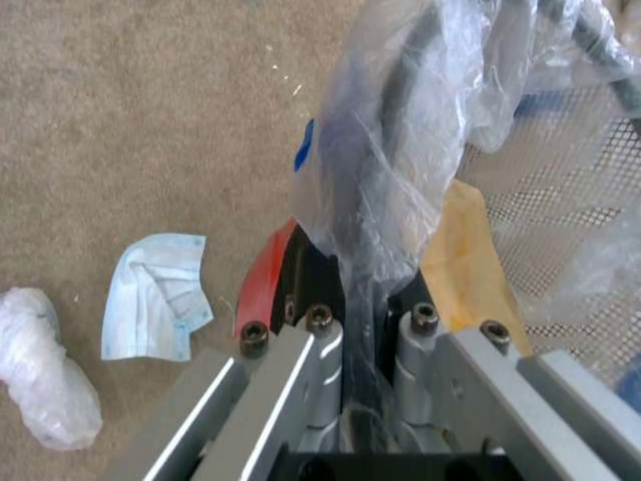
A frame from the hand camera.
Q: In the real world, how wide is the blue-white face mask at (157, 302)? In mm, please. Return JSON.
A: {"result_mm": 102}
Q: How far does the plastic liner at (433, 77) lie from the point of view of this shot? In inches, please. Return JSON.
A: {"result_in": 3.8}
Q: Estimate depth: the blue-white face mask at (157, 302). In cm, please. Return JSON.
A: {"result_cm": 36.5}
